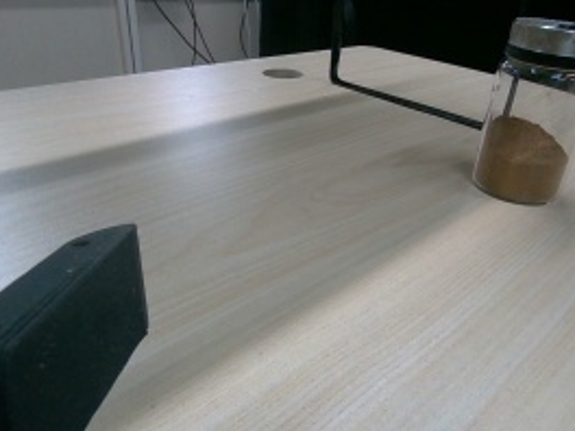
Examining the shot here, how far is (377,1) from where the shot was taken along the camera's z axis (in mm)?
1333

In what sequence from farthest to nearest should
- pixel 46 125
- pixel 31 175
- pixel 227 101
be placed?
pixel 227 101 > pixel 46 125 > pixel 31 175

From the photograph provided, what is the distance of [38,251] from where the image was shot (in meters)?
0.236

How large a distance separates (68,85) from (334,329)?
1.367 feet

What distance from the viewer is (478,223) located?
27.3 cm

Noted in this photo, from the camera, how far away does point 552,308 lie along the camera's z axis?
0.208 m

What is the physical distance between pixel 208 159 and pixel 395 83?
302 millimetres

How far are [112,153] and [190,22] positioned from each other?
1573 mm

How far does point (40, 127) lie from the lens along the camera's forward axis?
1.256 ft

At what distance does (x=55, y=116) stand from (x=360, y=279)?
311 millimetres

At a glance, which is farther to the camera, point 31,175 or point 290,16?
point 290,16

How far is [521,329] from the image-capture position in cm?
19.5

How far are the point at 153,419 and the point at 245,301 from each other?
0.063m

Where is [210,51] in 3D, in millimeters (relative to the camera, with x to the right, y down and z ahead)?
(-297, -639, 1851)

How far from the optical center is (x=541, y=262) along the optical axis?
0.239 metres

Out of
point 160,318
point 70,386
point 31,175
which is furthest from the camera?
point 31,175

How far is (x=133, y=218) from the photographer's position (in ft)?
0.869

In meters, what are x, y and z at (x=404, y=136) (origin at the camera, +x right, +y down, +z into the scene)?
(0.100, -0.068, 0.395)

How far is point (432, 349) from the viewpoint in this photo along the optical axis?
0.606 ft

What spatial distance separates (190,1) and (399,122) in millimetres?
1529

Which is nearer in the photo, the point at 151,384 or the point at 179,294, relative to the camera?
the point at 151,384

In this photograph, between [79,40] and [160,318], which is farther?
[79,40]

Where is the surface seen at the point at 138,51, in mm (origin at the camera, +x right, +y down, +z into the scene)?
(-511, -568, 1662)
